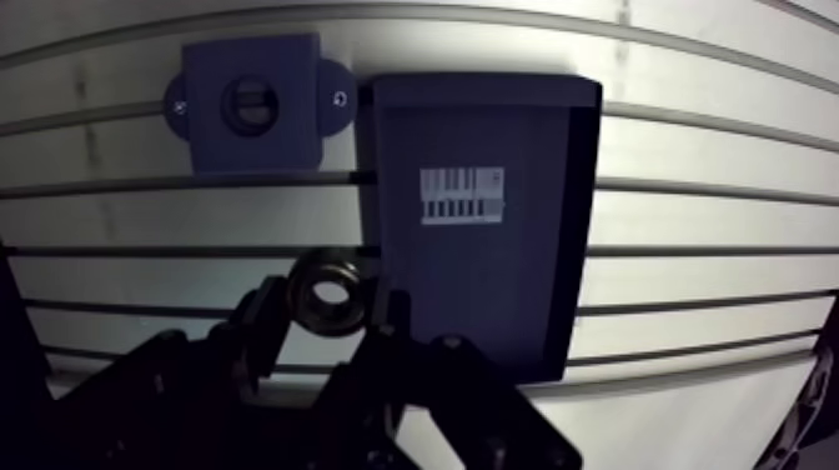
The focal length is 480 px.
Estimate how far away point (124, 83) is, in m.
0.25
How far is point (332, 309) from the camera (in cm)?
17.7
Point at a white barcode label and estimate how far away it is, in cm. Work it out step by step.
Pixel: (461, 191)
Opposite edges: (421, 196), (503, 196)
Span in pixels = 503 - 421 = 82 px
True span ~ 5.1 cm
Depth = focal length * true span / span in pixels = 480 * 5.1 / 82 = 29.9 cm
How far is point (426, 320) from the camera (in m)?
0.33
